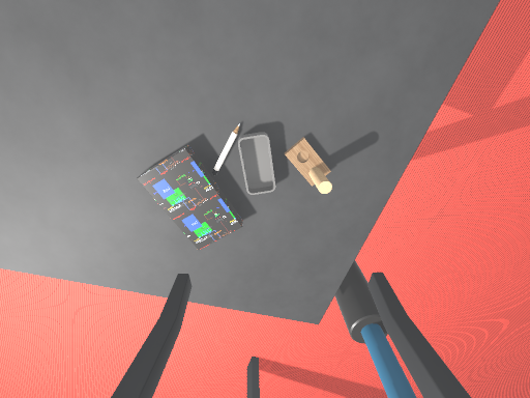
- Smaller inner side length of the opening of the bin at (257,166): 0.04 m
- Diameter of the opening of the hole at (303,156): 0.02 m
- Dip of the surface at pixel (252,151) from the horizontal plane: 0°
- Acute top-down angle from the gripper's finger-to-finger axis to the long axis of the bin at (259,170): 81°
